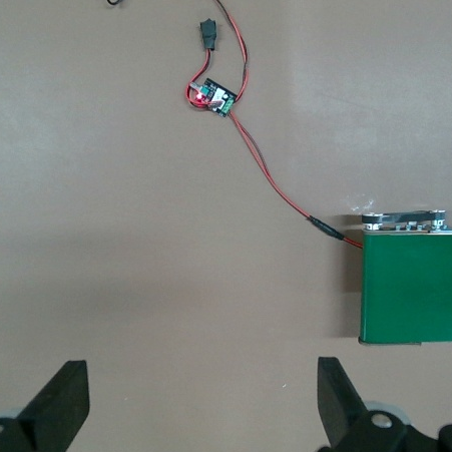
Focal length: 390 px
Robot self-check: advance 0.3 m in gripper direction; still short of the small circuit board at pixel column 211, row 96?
yes
